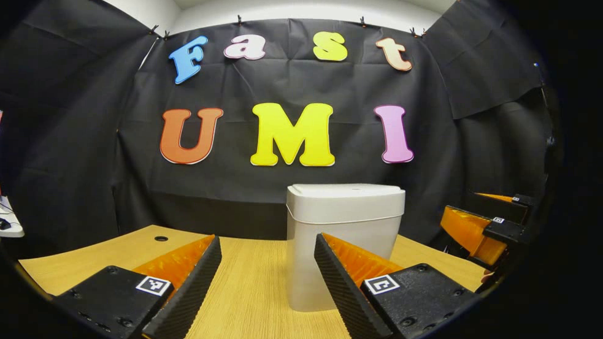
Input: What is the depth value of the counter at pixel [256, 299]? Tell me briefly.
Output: Looking through the camera, the counter at pixel [256, 299] is about 0.32 m away.
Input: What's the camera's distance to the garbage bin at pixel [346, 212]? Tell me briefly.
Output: The range from the camera to the garbage bin at pixel [346, 212] is 0.26 m.
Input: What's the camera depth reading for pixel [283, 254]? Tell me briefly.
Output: Pixel [283, 254] appears at a camera distance of 0.57 m.
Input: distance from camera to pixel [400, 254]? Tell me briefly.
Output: The z-distance from the camera to pixel [400, 254] is 0.53 m.
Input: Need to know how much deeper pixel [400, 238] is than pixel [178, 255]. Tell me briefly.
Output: The depth gap between pixel [178, 255] and the farther pixel [400, 238] is 0.59 m.
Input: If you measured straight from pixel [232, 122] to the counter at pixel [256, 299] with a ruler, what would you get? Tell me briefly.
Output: The 3D distance between pixel [232, 122] and the counter at pixel [256, 299] comes to 0.73 m.
